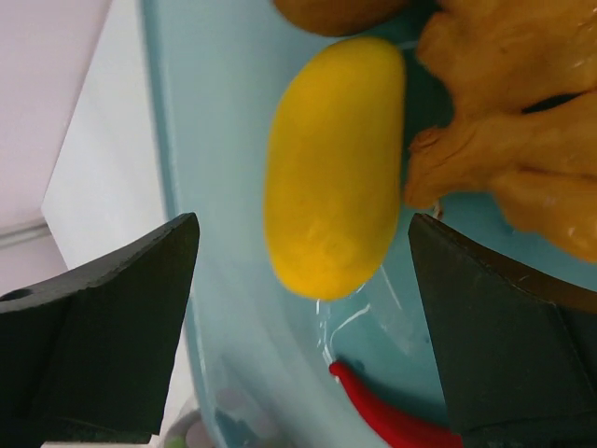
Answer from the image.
Which direction on screen, down or up, brings the red chili to the yellow lemon-like fruit seen at (334, 168)?
Up.
Is the measured width of the yellow lemon-like fruit seen at (334, 168) below 2.7 cm? (yes/no)
No.
To reach where the red chili sits, must the yellow lemon-like fruit seen at (334, 168) move closer to the camera or farther from the camera?
Farther.
